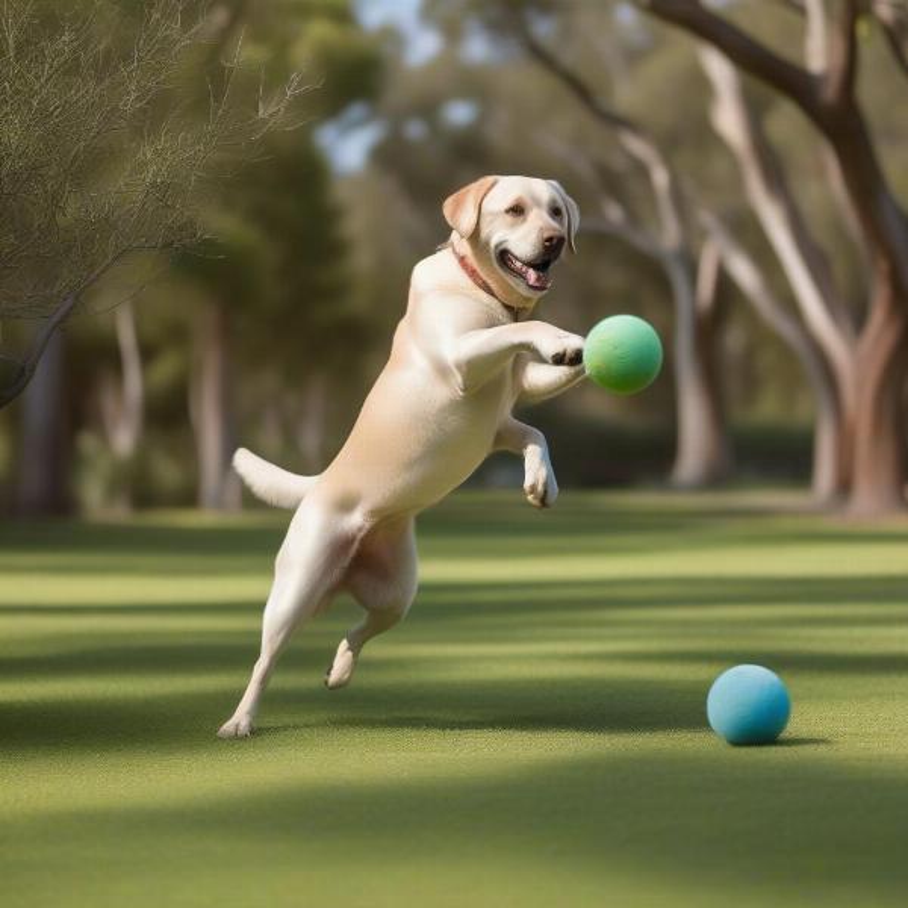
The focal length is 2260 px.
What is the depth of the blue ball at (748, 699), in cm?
828.1
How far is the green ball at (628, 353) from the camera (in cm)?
824.2
